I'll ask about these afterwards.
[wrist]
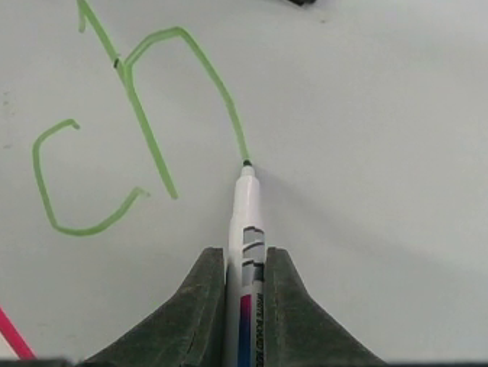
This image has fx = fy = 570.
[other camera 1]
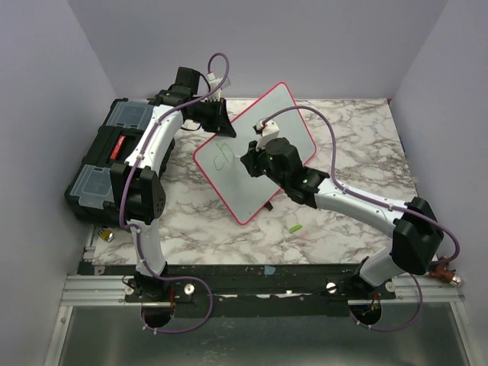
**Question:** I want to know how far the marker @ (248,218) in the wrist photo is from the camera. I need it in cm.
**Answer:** Approximately 15.9 centimetres

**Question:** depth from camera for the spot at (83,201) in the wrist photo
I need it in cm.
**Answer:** Approximately 19.6 centimetres

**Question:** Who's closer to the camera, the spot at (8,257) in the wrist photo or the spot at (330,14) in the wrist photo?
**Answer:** The spot at (330,14) in the wrist photo

